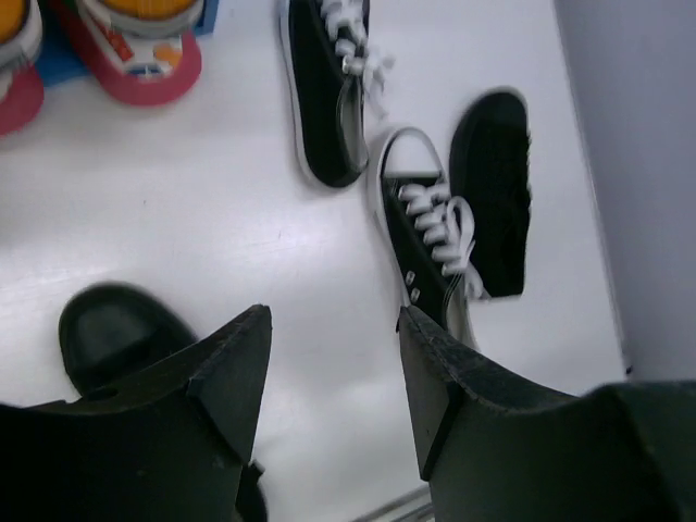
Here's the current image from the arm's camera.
Query: To close the horizontal gap between the all-black shoe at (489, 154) and the gripper by moving only the gripper, should it be shifted right or left?
Result: right
Query: A gripper sweeps horizontally across the image from the right edge to the left edge. Which does it pass first, the all-black shoe or the black canvas sneaker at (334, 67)?
Result: the all-black shoe
